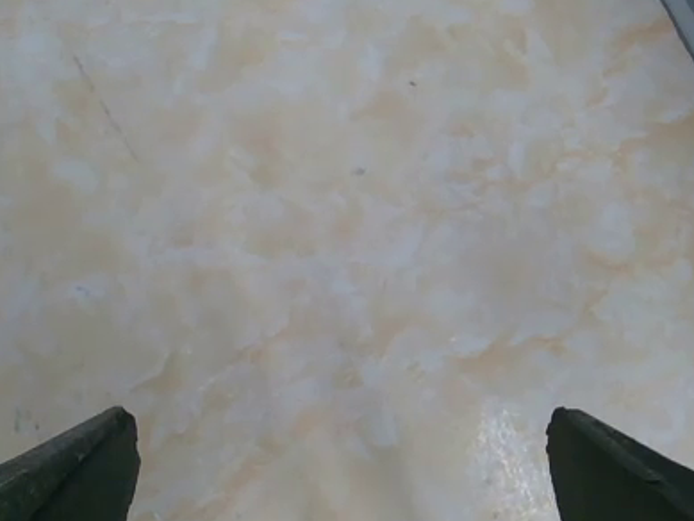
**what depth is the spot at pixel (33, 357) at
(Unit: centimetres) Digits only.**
31.8

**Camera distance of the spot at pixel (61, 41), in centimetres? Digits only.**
36.0

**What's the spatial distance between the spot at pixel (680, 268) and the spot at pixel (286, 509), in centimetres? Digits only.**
20.7

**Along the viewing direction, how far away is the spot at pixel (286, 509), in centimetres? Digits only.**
29.4

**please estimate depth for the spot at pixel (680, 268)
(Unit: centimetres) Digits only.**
31.5

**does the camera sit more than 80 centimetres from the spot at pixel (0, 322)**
No

